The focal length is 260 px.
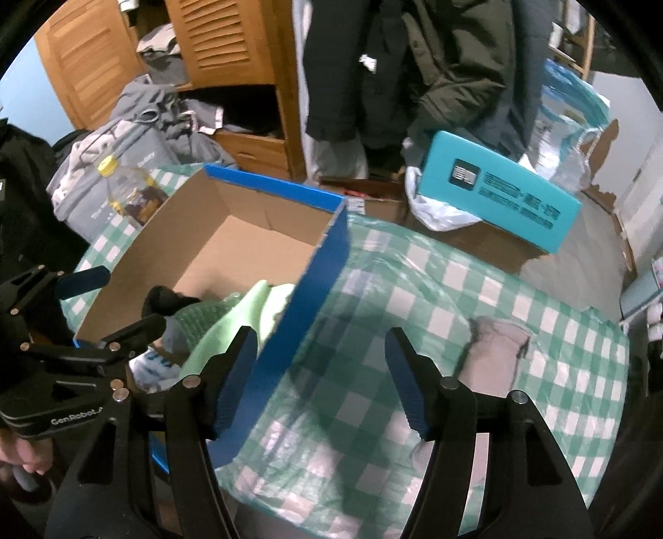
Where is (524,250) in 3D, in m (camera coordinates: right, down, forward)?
(0.456, -0.039, 0.438)

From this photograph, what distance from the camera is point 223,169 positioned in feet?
0.99

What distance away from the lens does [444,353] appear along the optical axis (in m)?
0.27

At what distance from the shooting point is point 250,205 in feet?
1.13

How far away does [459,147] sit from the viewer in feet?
1.19

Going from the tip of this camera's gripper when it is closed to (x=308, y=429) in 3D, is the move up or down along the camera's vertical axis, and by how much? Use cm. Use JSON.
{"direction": "down", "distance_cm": 13.5}

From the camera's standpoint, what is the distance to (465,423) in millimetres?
55

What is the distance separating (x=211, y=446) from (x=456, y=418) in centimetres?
19.1

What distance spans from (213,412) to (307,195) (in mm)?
235

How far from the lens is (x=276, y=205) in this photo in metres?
0.32

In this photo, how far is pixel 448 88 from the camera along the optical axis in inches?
12.37

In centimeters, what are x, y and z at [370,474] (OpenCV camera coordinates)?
(5.4, 22.5, 20.8)

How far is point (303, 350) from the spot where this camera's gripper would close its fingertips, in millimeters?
163

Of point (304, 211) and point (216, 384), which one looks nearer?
point (216, 384)

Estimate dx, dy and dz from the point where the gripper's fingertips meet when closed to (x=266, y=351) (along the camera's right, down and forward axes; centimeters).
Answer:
(-4.3, 2.8, 5.9)

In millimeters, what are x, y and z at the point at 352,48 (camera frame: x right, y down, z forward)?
(59, -421, 353)

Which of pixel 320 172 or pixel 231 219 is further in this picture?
pixel 320 172

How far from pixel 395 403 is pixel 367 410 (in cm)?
3.3

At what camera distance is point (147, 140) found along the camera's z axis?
18.60 inches

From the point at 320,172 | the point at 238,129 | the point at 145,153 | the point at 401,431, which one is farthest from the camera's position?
the point at 238,129

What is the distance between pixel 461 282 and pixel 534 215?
257 mm

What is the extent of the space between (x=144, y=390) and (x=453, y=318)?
0.39 meters

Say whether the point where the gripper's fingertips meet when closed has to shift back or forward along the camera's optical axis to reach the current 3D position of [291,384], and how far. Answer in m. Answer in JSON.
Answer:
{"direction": "forward", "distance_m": 0.131}

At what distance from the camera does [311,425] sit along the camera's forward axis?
0.773 ft

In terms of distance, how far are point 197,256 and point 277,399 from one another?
9.79 inches

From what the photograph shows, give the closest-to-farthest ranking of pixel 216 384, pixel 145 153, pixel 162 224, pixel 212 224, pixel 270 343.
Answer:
pixel 216 384 → pixel 270 343 → pixel 162 224 → pixel 212 224 → pixel 145 153

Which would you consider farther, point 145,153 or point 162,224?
point 145,153
